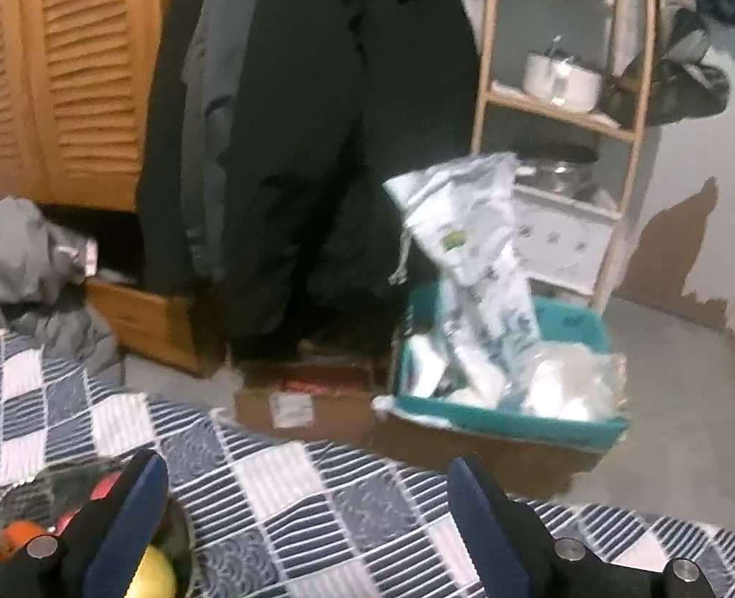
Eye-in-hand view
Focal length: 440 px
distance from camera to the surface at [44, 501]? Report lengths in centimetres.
The camera is separated from the surface at [44, 501] by 35.5cm.
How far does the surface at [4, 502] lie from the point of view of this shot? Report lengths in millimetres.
The z-distance from the camera to the surface at [4, 502] is 325mm.
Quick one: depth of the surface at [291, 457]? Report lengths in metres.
The surface at [291, 457] lies at roughly 0.424m from the camera.
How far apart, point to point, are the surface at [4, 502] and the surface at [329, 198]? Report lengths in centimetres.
The straight-line distance between the surface at [4, 502] and the surface at [329, 198] is 58.4cm.
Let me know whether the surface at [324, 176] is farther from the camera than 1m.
Nope
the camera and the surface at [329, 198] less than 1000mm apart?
Yep
